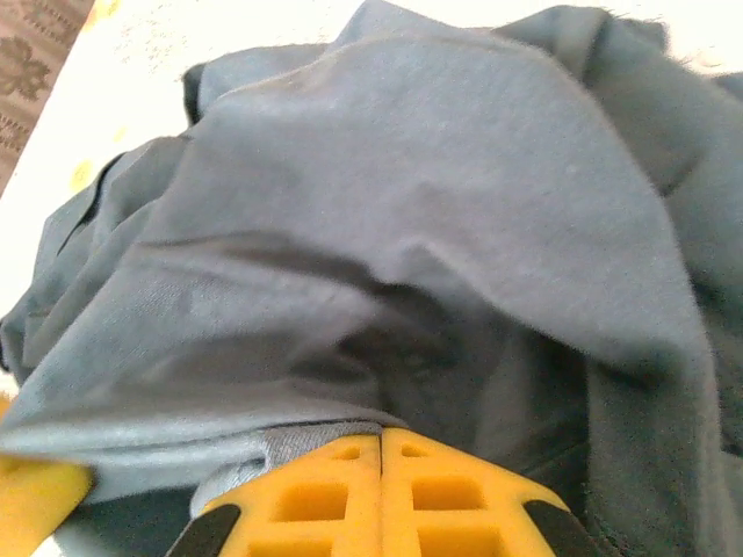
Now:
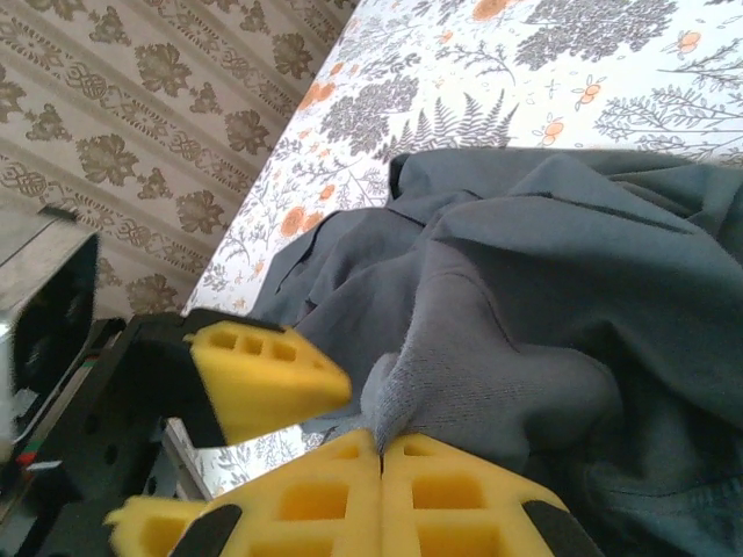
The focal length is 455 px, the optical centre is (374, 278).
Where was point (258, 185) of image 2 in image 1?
[36, 136]
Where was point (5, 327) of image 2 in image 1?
out of view
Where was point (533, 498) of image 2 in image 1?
on the gripper
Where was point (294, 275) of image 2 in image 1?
[73, 240]
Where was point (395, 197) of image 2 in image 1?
[195, 122]
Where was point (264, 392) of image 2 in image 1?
out of view
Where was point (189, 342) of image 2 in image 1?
out of view
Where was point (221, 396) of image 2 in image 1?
out of view
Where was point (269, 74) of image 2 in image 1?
out of view
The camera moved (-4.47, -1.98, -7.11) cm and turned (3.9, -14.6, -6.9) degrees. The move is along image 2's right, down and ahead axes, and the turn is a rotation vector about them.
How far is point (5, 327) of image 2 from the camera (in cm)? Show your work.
Match in image 1: out of view, so can't triangulate
Estimated depth ≈ 9.3 cm
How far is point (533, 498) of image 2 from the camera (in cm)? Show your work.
Match in image 1: it moves with the camera, so can't triangulate
Estimated depth ≈ 6.4 cm
